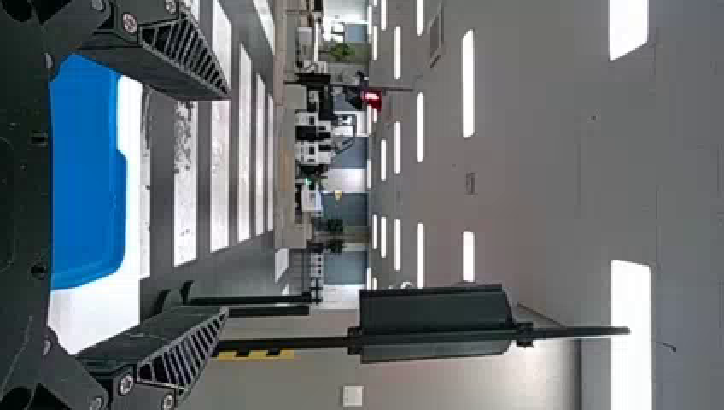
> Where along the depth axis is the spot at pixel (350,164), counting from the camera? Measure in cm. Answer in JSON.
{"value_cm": 1012.3}
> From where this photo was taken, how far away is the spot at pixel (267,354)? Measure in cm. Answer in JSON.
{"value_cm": 214.5}
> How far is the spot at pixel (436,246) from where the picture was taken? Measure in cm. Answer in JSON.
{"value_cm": 566.3}
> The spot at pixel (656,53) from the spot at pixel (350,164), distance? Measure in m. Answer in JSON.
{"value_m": 8.428}
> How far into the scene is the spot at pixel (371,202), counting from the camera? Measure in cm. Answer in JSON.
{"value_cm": 1018.5}
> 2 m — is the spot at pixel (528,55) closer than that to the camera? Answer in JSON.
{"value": false}
